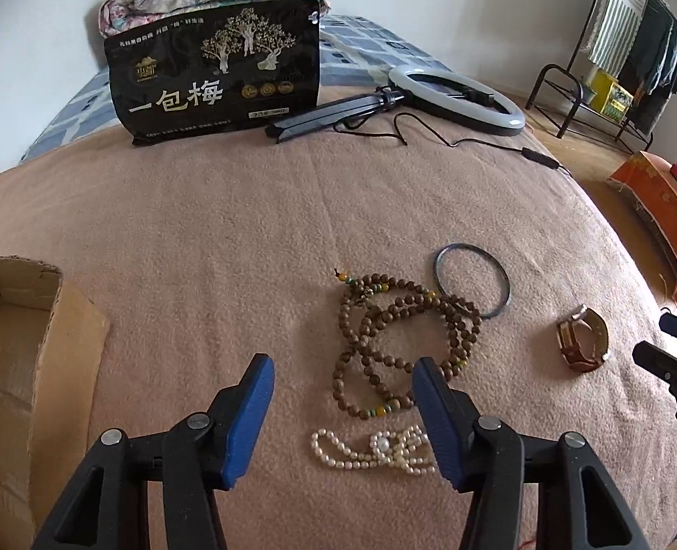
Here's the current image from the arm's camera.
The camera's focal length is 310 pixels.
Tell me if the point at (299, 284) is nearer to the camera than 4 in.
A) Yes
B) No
B
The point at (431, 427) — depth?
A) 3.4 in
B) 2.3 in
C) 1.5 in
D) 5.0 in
A
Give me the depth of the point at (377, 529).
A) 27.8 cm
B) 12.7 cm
B
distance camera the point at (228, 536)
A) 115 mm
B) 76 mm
A
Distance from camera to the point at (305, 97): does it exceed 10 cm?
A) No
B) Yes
B
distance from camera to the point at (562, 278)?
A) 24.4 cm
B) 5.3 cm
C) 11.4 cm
A
